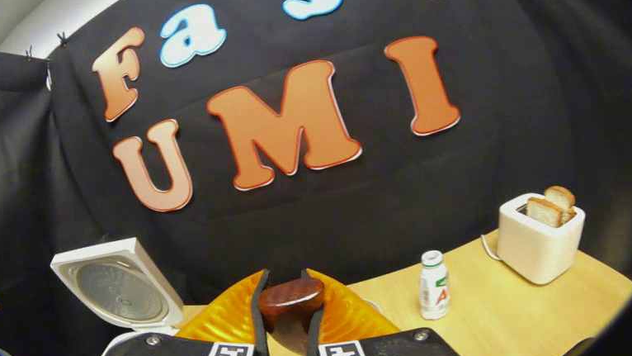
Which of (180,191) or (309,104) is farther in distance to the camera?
(180,191)

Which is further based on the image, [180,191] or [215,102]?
[180,191]

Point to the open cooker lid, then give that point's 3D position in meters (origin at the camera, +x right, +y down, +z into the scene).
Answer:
(115, 289), at (-0.358, 0.252, 0.348)

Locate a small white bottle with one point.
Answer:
[433, 285]

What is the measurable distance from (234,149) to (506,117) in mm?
827

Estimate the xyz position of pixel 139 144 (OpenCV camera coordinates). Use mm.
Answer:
(-577, -112, 724)

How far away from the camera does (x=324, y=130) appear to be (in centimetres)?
67.9

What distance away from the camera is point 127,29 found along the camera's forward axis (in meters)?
0.628

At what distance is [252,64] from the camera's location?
0.648 meters

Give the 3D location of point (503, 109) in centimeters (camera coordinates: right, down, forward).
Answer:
(58.8, -21.5, 64.1)

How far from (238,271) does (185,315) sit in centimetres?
26.3

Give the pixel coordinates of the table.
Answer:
(495,339)

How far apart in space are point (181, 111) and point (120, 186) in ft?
1.428

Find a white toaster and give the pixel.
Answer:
(539,239)

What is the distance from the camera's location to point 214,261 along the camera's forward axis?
0.818 metres

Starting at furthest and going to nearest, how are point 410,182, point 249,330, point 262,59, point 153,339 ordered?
point 410,182 > point 262,59 > point 249,330 > point 153,339

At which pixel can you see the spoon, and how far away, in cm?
(290, 297), 10.3 cm

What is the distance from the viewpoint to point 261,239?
2.540 feet

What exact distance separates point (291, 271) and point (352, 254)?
201 millimetres

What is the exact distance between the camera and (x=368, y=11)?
1.971 ft

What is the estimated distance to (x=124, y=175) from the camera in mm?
779

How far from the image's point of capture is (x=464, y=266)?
1.850 ft
